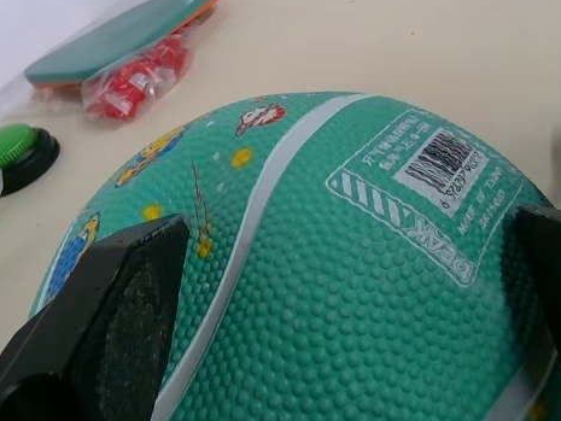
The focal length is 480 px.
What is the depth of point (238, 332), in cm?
8.6
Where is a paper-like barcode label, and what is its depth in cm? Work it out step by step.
Position in the image: (442, 173)
Endpoints: (418, 151), (470, 187)
Size in pixels = sqrt((470 - 418)^2 + (187 - 151)^2) = 63 px
True size ≈ 1.4 cm
Distance from the camera = focal length * true size / size in pixels = 480 * 1.4 / 63 = 10.7 cm
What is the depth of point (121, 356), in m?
0.068
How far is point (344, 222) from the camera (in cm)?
9.2
